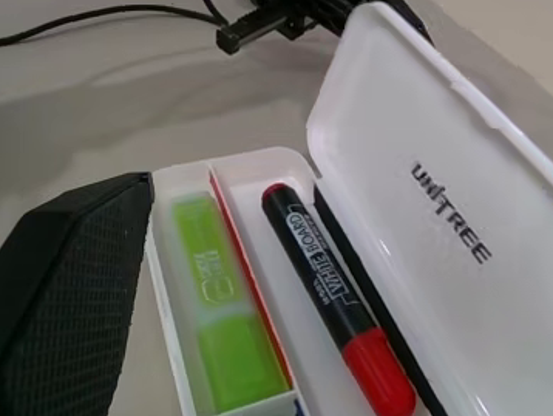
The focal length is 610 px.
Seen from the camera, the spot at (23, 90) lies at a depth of 397 millimetres.
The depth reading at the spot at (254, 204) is 306 millimetres.
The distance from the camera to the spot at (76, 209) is 79 millimetres.
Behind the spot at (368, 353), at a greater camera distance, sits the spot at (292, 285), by 38 millimetres.
